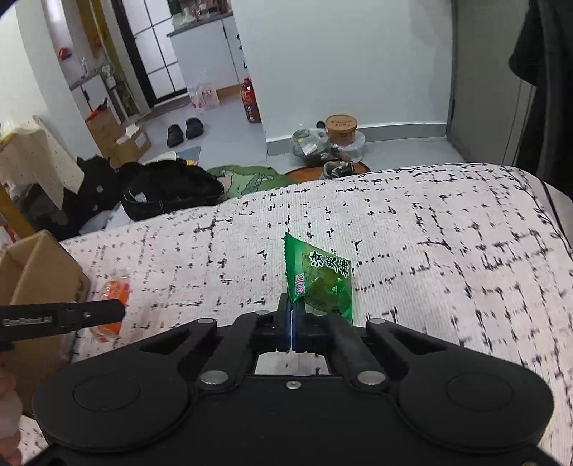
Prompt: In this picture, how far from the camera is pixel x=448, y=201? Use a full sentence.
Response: Along the camera's viewing axis, pixel x=448, y=201 is 22.9 centimeters out.

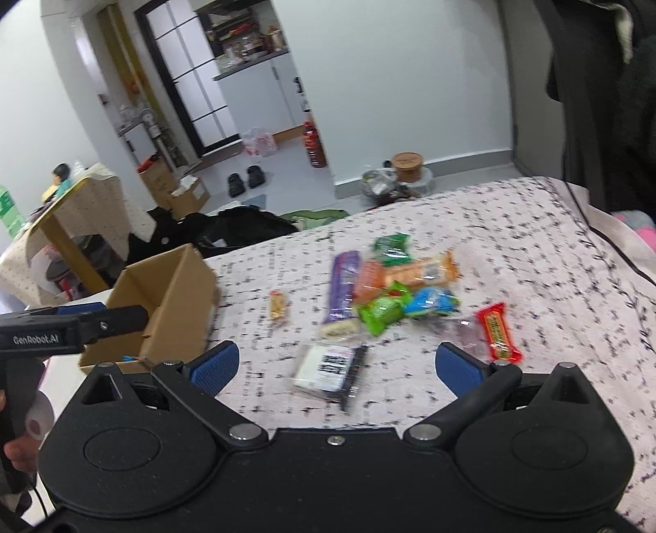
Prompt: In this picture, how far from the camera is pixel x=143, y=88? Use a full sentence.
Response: Along the camera's viewing axis, pixel x=143, y=88 is 228.0 centimeters out.

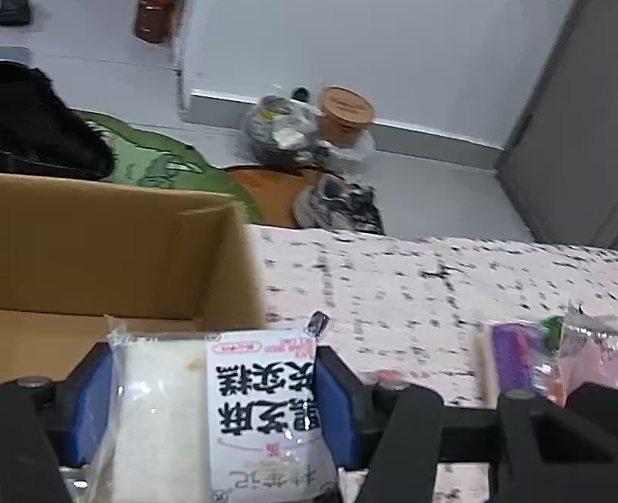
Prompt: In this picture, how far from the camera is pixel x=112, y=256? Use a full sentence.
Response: Along the camera's viewing axis, pixel x=112, y=256 is 30.1 centimeters out.

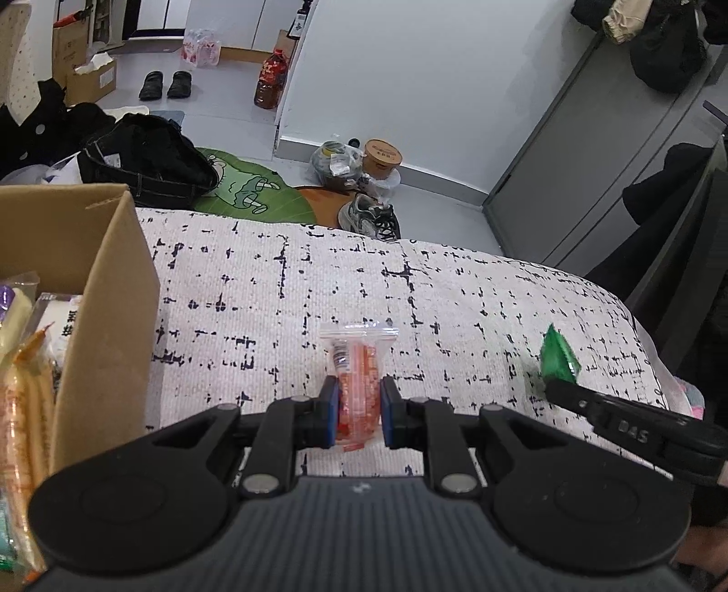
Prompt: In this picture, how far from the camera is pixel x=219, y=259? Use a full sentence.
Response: Along the camera's viewing axis, pixel x=219, y=259 is 23.1 centimeters out.

